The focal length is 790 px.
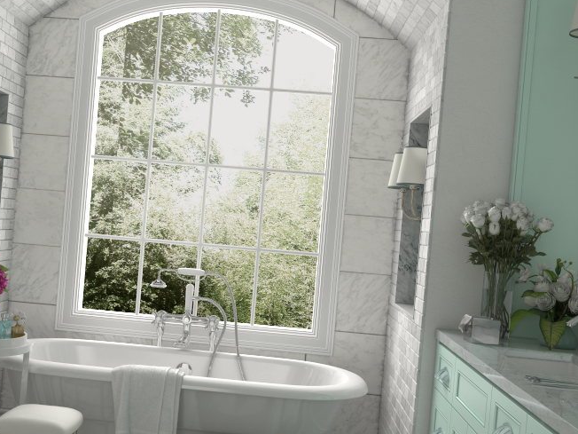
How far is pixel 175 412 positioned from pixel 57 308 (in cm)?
153

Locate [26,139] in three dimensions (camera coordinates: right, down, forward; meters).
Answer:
(-1.74, -0.51, 5.09)

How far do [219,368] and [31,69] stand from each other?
2.31 meters

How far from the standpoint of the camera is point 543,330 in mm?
3413

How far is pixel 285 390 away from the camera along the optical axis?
399 cm

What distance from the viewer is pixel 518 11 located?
3.89m

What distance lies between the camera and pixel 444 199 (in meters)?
3.88

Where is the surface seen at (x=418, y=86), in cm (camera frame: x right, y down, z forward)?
(74, -75, 461)

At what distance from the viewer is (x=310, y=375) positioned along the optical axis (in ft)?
15.5

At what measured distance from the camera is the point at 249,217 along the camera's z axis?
10.2 meters

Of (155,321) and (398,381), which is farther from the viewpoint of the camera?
(155,321)

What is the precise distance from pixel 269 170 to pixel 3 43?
1823mm

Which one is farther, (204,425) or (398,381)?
(398,381)

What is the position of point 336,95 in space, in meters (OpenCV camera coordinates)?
(0.30, -0.78, 5.09)

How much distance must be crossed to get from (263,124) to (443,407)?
23.0 feet

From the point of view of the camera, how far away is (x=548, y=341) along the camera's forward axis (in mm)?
3390

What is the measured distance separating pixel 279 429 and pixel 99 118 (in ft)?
23.0

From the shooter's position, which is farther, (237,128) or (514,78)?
(237,128)

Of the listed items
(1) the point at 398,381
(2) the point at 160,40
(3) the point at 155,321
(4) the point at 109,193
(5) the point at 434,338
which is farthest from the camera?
(4) the point at 109,193

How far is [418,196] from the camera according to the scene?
4807 millimetres

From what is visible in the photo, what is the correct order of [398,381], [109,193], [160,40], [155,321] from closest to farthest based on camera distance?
[398,381] → [155,321] → [160,40] → [109,193]

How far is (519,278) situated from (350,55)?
2003mm

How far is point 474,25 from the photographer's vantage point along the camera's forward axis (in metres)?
3.88
